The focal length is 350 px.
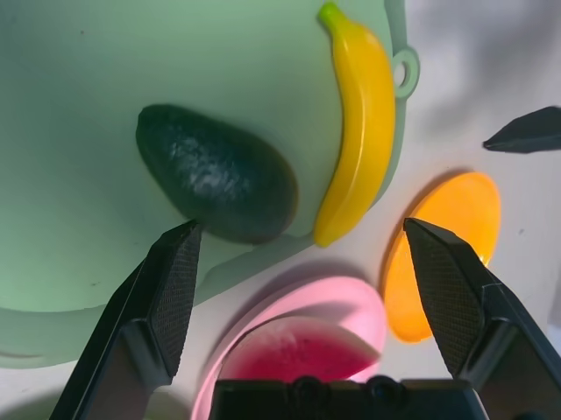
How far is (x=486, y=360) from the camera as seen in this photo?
0.264 ft

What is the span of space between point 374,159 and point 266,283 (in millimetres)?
115

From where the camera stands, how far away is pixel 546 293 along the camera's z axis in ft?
1.79

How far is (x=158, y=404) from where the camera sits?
232 millimetres

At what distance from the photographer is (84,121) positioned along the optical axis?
162 mm

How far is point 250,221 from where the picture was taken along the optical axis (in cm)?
18.0

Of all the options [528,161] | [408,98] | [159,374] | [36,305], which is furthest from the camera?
[528,161]

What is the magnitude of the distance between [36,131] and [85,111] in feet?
0.07

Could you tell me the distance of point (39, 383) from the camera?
7.41 inches

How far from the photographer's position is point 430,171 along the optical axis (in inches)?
12.16

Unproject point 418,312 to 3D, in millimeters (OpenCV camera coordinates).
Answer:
(149, 108, 360)

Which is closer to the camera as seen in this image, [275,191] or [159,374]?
[159,374]

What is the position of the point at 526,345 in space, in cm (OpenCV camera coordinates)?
(5.2, 2.8, 7.1)

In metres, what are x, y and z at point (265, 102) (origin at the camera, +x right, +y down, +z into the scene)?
(-0.006, -0.064, 0.206)

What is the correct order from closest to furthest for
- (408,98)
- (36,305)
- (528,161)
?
(36,305) → (408,98) → (528,161)

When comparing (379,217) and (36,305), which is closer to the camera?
(36,305)

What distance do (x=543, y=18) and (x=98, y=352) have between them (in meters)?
0.43

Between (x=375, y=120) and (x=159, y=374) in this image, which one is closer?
(x=159, y=374)

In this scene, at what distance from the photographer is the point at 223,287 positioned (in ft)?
0.76

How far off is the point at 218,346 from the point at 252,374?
0.03 meters

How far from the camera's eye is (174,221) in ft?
0.66

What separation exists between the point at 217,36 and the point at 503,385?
0.19 meters

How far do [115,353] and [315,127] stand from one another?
0.19 metres
